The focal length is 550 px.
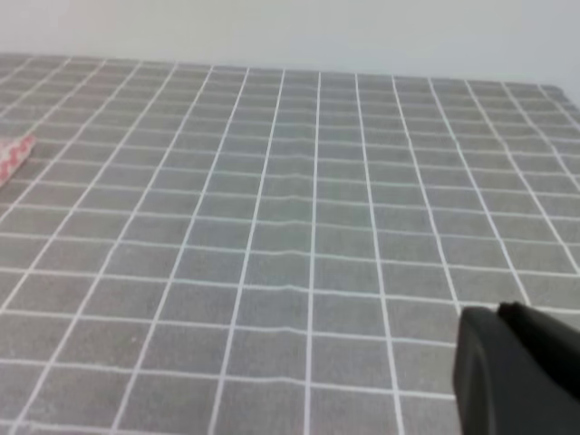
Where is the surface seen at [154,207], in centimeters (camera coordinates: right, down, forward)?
(-10.6, -2.2, 46.4)

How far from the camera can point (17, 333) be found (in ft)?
1.101

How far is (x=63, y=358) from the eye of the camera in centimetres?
32.1

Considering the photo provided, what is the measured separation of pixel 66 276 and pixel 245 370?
0.150m

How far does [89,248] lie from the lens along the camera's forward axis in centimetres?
41.1

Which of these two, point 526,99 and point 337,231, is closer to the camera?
point 337,231

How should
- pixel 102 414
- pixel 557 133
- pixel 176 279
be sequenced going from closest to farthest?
1. pixel 102 414
2. pixel 176 279
3. pixel 557 133

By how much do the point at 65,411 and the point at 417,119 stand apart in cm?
49.9

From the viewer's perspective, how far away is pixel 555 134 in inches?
24.37

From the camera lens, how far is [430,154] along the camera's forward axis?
0.567 meters

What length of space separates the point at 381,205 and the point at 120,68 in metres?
0.456

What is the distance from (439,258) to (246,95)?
368mm

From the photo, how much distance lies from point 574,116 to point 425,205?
314 mm

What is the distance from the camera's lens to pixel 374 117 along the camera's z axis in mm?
644

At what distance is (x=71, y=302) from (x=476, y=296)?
0.272 meters

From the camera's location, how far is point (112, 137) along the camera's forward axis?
57.6cm

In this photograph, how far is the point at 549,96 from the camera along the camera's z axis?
0.722 meters

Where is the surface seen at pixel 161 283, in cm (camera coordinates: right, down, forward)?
(-8.2, 3.4, 38.2)

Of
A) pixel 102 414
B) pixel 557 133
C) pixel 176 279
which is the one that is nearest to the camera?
pixel 102 414

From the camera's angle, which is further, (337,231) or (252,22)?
(252,22)

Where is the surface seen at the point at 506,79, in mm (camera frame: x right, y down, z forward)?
(308, -210, 757)

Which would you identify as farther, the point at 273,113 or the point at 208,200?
the point at 273,113

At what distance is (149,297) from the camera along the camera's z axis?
1.210 feet
